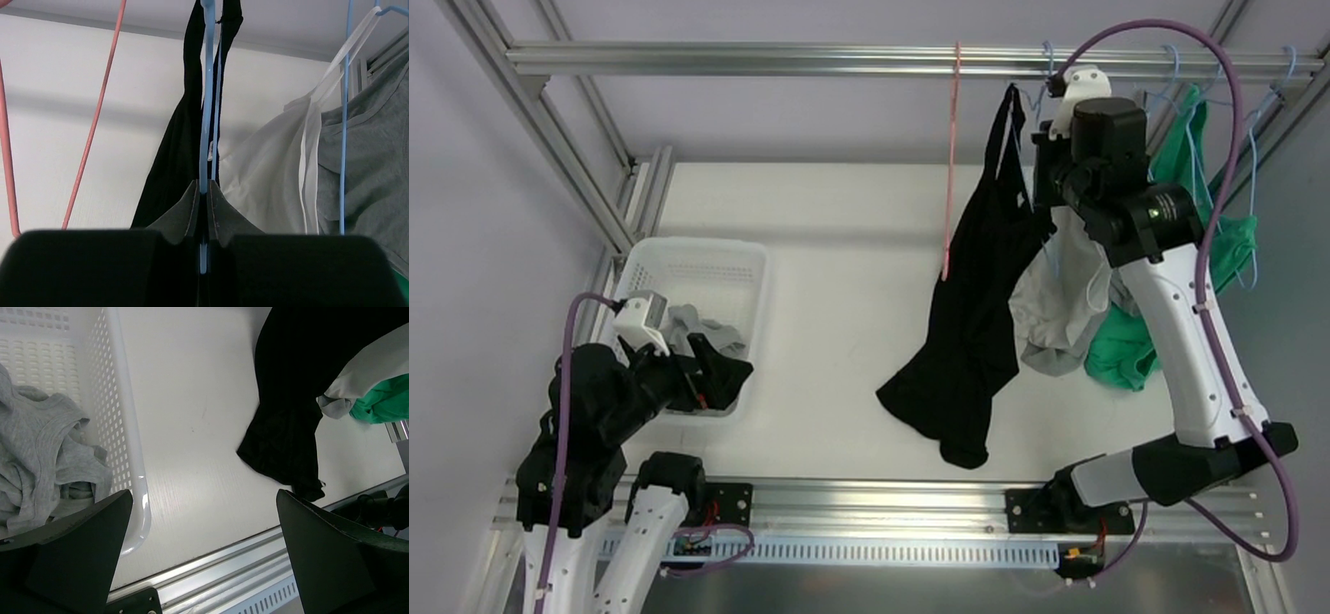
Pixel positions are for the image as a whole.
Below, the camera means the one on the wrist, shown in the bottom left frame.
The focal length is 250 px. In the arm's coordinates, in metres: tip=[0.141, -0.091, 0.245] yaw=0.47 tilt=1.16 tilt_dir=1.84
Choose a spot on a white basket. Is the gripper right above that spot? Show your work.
White basket: pixel (127, 435)
Where the gripper would land: (150, 507)
Gap right in the picture ≈ -0.028 m
Gap up in the picture ≈ 0.079 m
Picture right, in the arm's axes = (cos(yaw), sin(yaw)) = (cos(0.47), sin(0.47)) = (0.892, 0.453)
Picture up, in the arm's axes = (-sin(yaw), cos(yaw)) = (-0.453, 0.892)
Move = gap right × picture right + gap up × picture up = -0.028 × (0.892, 0.453) + 0.079 × (-0.453, 0.892) = (-0.061, 0.058) m
Target = tip + move = (0.141, -0.091) + (-0.061, 0.058) = (0.080, -0.033) m
Distance to move = √((-0.061)² + 0.058²) = 0.084 m
Lined up (within 0.02 m)? 0.084 ≥ 0.02, so no
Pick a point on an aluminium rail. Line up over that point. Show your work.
Aluminium rail: pixel (242, 570)
Where the gripper would land: (150, 507)
Gap right in the picture ≈ 0.187 m
Gap up in the picture ≈ -0.094 m
Picture right, in the arm's axes = (cos(yaw), sin(yaw)) = (cos(0.47), sin(0.47)) = (0.892, 0.453)
Picture up, in the arm's axes = (-sin(yaw), cos(yaw)) = (-0.453, 0.892)
Move = gap right × picture right + gap up × picture up = 0.187 × (0.892, 0.453) + (-0.094) × (-0.453, 0.892) = (0.209, 0.001) m
Target = tip + move = (0.141, -0.091) + (0.209, 0.001) = (0.350, -0.090) m
Distance to move = √(0.209² + 0.001²) = 0.209 m
Lined up before the move (within 0.02 m)? 0.209 ≥ 0.02, so no
